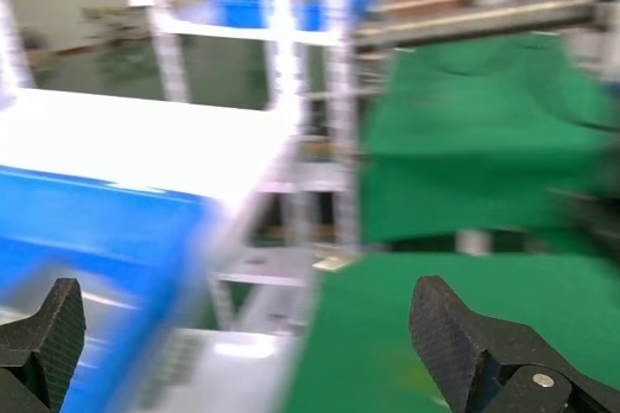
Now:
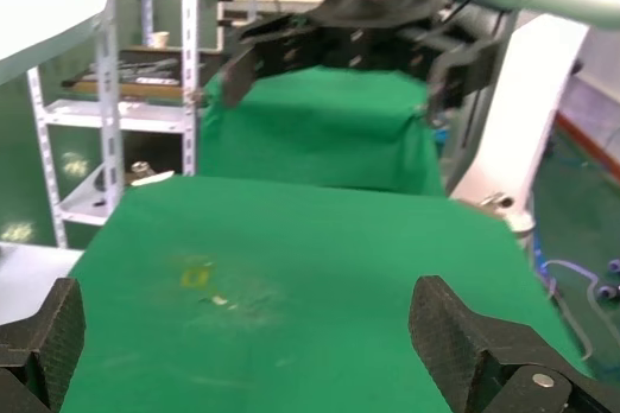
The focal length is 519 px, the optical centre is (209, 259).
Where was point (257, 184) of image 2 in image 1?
[460, 265]
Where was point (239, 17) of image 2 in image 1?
[373, 51]
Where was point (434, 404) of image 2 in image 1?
out of view
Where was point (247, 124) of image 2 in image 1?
[414, 180]
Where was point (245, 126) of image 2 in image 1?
[412, 183]
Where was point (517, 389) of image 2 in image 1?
on the gripper
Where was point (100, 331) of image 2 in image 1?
out of view
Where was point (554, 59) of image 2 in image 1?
out of view
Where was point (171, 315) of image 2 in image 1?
out of view
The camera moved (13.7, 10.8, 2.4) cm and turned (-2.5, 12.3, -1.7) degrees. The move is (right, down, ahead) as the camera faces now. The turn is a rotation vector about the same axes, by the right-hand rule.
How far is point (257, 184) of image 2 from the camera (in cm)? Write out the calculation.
Same point in image 1: (460, 265)
Lens distortion: small
Corrected for the turn = (460, 265) rotated by (2.5, -12.3, 1.7) degrees = (334, 248)
Parallax in x = 334 − 257 = 77 px
Pixels from centre = 334 − 209 = 125 px
Depth = (focal length × move right − pixels from centre × move ahead) ÷ parallax = (519 × 13.7 − 125 × 2.4) ÷ 77 = (7110.3 − 300) ÷ 77 = 6810.3 ÷ 77 = 88.4 cm
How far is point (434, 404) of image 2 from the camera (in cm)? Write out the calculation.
Same point in image 1: out of view, so can't triangulate
Depth ≈ 48.1 cm
